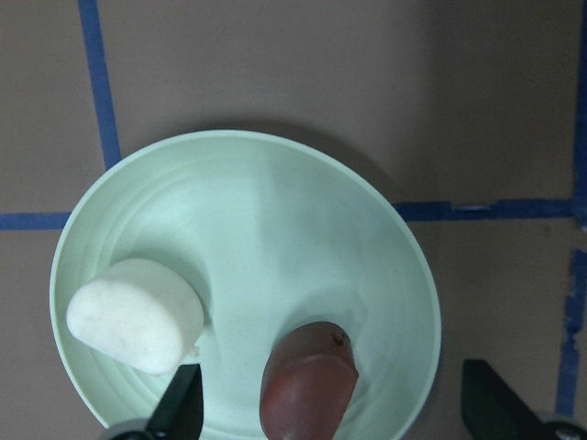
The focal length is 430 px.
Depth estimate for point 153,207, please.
The camera is 224 mm from point 153,207.
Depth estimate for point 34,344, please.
The camera is 262 mm from point 34,344.
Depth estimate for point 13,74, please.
The camera is 224 mm from point 13,74.
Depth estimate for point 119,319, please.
The camera is 202 mm from point 119,319.
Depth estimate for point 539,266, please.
The camera is 216 mm from point 539,266.
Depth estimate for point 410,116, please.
The camera is 206 mm from point 410,116.
